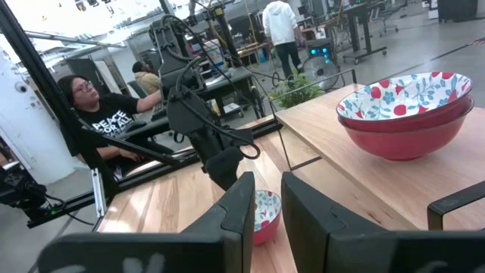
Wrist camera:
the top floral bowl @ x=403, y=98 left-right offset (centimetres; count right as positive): 18.5
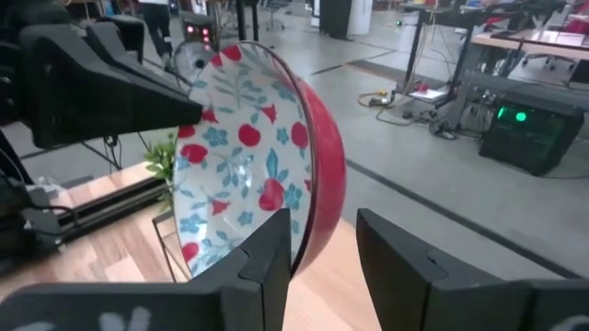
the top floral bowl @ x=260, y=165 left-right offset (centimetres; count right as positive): -3.1
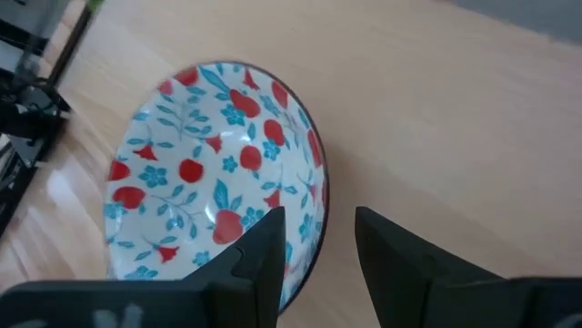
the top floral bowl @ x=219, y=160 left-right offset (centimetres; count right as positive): -4.9
